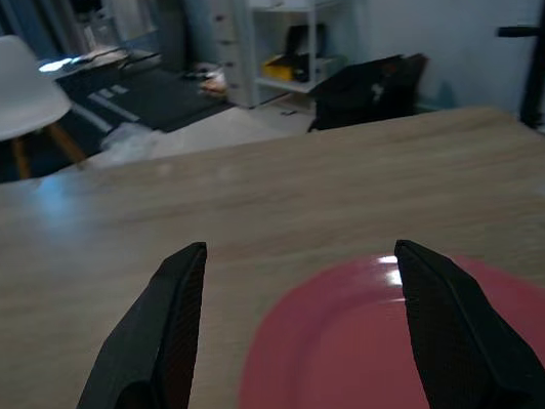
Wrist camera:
Operator: What's the distance to point (255, 375) from the camera position?
Robot: 26.9 cm
Operator: Work out how far point (471, 279) is from the camera's viewpoint.
Robot: 8.6 cm
Operator: What's the z-distance of point (517, 263) from the camera?
Robot: 34.6 cm
Operator: How far is point (517, 263) to point (255, 375)?
Robot: 23.2 cm
Operator: Let me know the depth of point (475, 408).
Robot: 7.1 cm
Operator: Please report the distance between the lens and point (200, 286).
Robot: 10.1 cm
Operator: Range to point (528, 86)?
Robot: 121.9 cm
Operator: Checking: how far is point (428, 175) from my camera right now?
Robot: 47.5 cm
